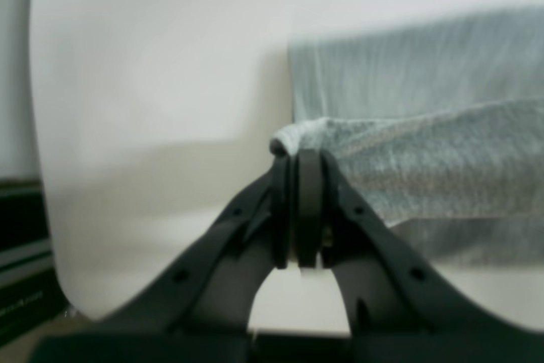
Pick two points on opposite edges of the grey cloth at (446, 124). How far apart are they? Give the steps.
True span ≈ 15.2 cm
Opposite edges: (446, 20), (446, 262)
Span in pixels = 262 - 20 = 242 px
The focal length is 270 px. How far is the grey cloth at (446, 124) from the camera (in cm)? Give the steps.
Distance = focal length × true span / span in pixels = 270 × 15.2 / 242 = 17.0 cm
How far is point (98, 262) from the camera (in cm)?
25.2
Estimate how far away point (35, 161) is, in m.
0.261
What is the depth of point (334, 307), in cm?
20.4
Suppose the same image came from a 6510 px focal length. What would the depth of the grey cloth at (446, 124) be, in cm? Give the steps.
Distance = focal length × true span / span in pixels = 6510 × 15.2 / 242 = 408.9 cm
